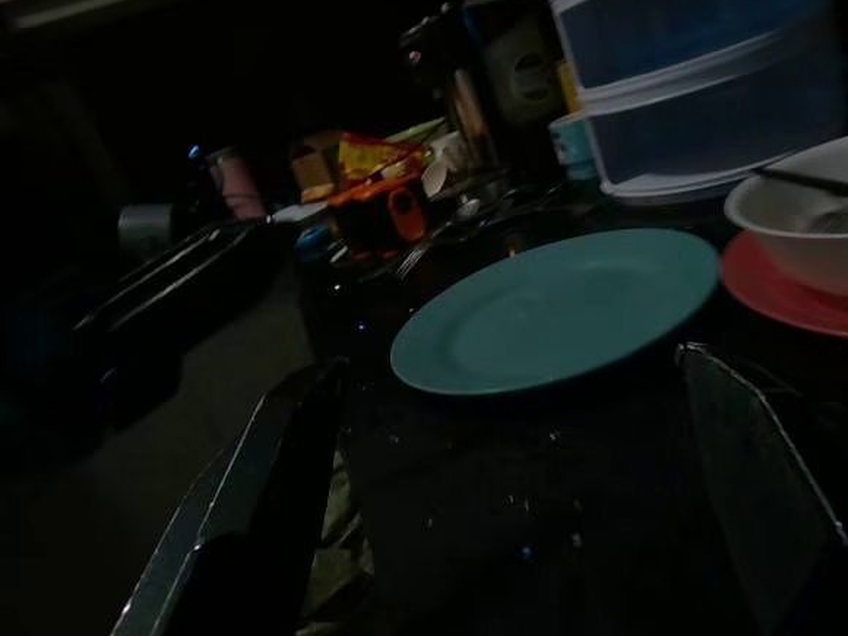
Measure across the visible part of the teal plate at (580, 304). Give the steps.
Actual size: about 20.3 cm
Edge pixels: (391, 364), (717, 262)
Size in the image = sqrt((717 - 391)^2 + (364 - 262)^2) = 342 px
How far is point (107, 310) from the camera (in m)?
0.21
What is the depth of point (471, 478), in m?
0.26
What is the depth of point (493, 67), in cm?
79.7
